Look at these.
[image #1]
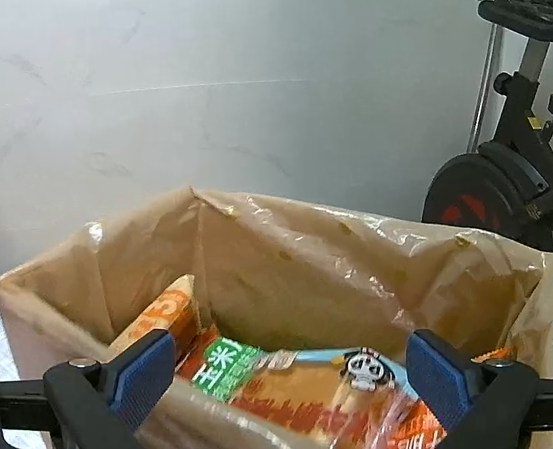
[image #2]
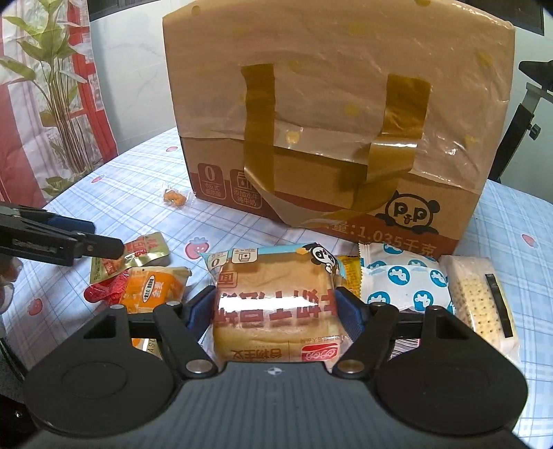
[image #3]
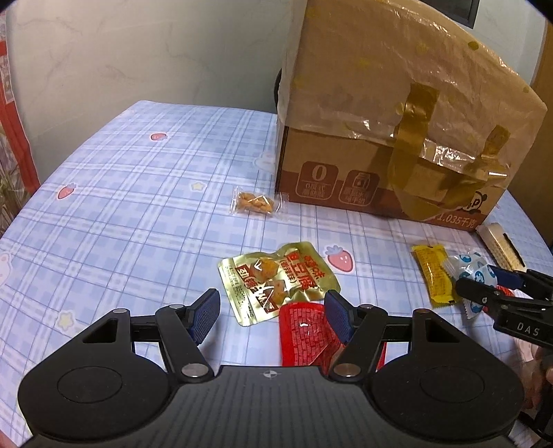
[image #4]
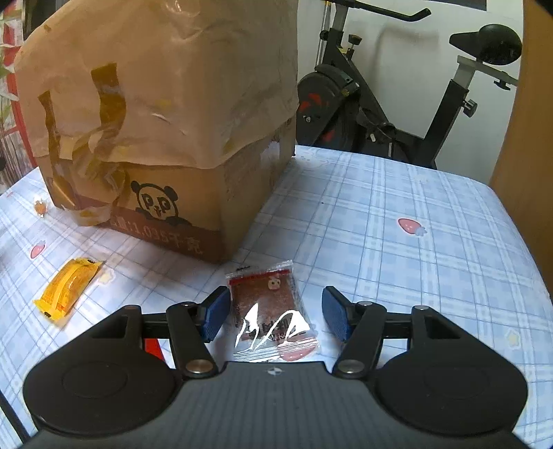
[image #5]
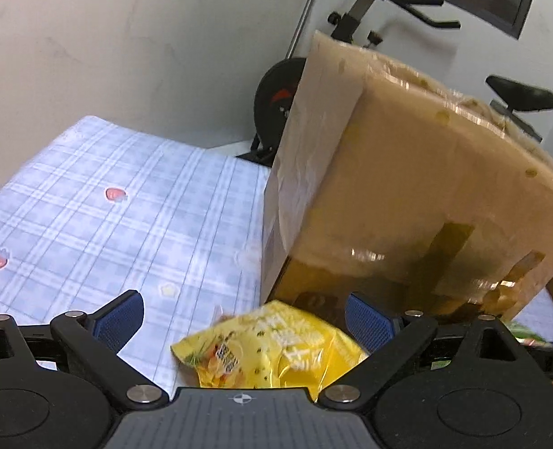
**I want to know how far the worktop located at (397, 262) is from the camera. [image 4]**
0.190 meters.

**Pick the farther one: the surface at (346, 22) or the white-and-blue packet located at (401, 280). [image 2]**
The white-and-blue packet located at (401, 280).

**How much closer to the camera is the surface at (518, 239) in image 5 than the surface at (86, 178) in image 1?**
0.919 meters.

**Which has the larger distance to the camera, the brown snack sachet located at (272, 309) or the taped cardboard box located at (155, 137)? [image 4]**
The brown snack sachet.

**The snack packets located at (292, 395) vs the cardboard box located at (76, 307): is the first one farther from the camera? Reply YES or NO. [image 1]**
NO.

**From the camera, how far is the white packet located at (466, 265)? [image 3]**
0.189 meters.

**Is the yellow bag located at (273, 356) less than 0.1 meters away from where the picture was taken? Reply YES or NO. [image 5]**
NO.

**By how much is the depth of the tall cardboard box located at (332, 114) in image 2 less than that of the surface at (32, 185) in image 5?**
0.146 meters.

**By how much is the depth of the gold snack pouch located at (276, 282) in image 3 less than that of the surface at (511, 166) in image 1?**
0.860 meters.

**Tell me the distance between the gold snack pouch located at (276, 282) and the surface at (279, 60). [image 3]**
1.438 meters.

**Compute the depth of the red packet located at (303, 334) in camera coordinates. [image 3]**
0.166 meters.

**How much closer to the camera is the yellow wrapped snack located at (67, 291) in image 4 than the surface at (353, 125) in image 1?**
1.173 meters.

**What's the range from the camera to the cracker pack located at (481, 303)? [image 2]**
0.141 meters.

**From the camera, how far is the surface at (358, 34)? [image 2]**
0.124 meters.

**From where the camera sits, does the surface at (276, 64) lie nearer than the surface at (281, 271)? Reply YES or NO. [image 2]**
NO.

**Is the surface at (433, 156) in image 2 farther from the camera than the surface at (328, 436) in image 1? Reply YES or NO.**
NO.

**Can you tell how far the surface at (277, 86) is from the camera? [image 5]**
1.287 meters.

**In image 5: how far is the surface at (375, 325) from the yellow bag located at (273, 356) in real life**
0.078 meters.

